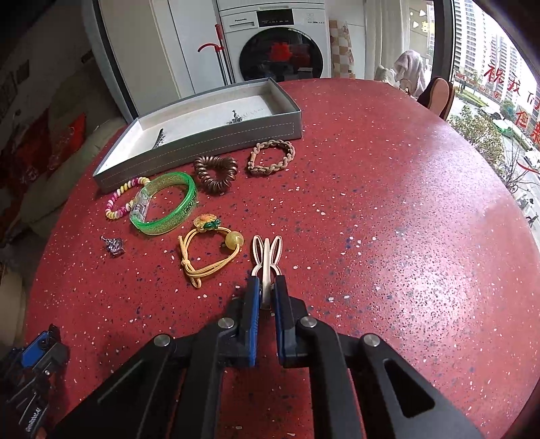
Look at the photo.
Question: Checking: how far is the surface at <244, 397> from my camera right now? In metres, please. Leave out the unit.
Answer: 0.093

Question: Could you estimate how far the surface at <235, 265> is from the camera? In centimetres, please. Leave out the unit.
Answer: 14.6

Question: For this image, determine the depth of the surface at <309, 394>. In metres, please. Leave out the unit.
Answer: 0.090

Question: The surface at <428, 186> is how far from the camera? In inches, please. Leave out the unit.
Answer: 6.4

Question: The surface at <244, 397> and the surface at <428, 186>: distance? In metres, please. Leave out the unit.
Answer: 0.241

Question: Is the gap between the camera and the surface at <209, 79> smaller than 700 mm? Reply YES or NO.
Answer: NO

